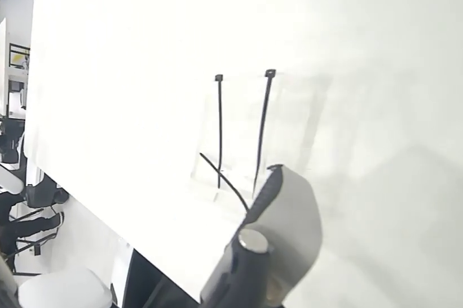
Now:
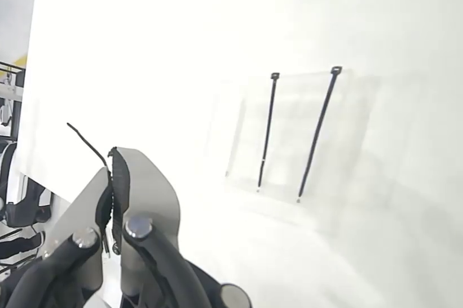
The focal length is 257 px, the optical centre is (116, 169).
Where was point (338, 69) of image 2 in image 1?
[272, 72]
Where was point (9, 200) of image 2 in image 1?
[28, 182]
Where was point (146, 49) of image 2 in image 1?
[127, 39]
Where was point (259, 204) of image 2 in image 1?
[217, 206]
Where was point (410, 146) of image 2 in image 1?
[354, 156]
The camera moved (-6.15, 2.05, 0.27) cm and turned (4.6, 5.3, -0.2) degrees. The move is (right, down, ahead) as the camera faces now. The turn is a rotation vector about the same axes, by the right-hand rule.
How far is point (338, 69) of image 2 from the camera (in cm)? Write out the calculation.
Match in image 1: (272, 72)
Lens distortion: small
With the camera's turn undone = (272, 72) rotated by (-4.6, -5.3, 0.2) degrees = (238, 99)
Shift in x = 238 - 338 = -100 px
Pixels from centre = 238 - 116 = 122 px
Depth = (focal length * move right - pixels from centre * move ahead) / shift = (257 * (-6.15) - 122 * 0.27) / (-100) = (-1580.55 - 32.94) / (-100) = -1613.49 / (-100) = 16.1 cm
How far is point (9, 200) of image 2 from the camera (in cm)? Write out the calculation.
Match in image 1: (28, 182)
Lens distortion: small
With the camera's turn undone = (28, 182) rotated by (-4.6, -5.3, 0.2) degrees = (0, 203)
Shift in x = 0 - 9 = -9 px, too small to triangulate
Depth: about 197.2 cm
